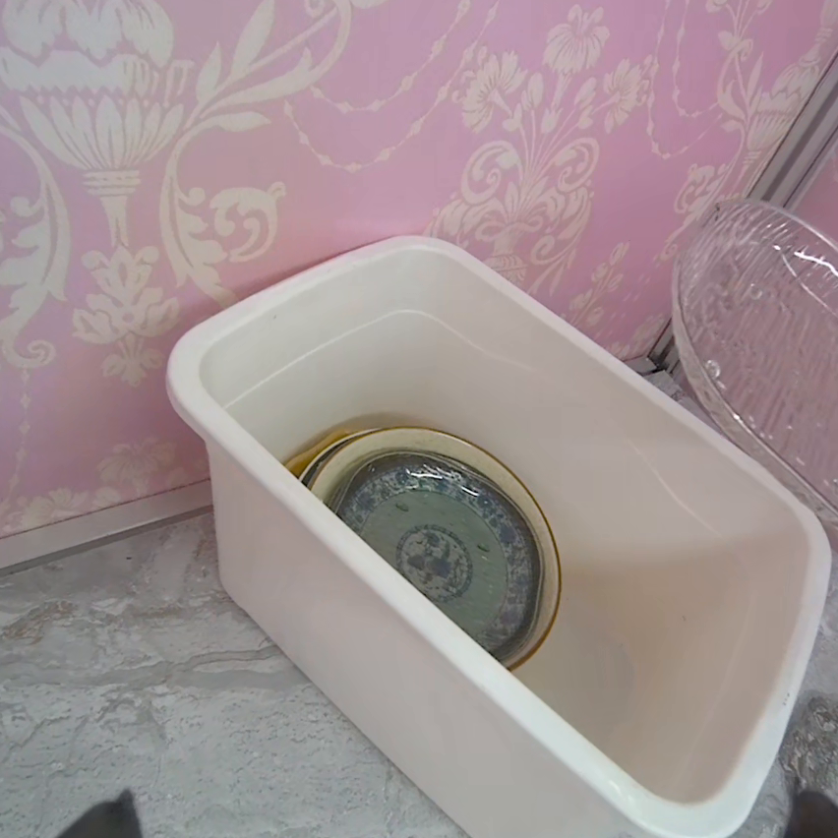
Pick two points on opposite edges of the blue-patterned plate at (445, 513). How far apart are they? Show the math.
Actual span ≈ 17.4 cm
Opposite edges: (358, 434), (554, 613)
Apparent span = √((554 - 358)² + (613 - 434)²) = 265 px
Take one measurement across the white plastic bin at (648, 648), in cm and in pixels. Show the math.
Actual span ≈ 33.1 cm
Opposite edges: (251, 297), (758, 790)
Apparent span = √((758 - 251)² + (790 - 297)²) = 707 px
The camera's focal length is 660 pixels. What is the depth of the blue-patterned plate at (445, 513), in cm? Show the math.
Distance from the camera = focal length · actual span / apparent span = 660 · 17.4 / 265 = 43.3 cm
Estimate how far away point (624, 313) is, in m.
0.707
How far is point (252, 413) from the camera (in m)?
0.403
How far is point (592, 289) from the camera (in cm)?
63.8
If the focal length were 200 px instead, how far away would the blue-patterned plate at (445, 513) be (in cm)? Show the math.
Distance from the camera = focal length · actual span / apparent span = 200 · 17.4 / 265 = 13.1 cm
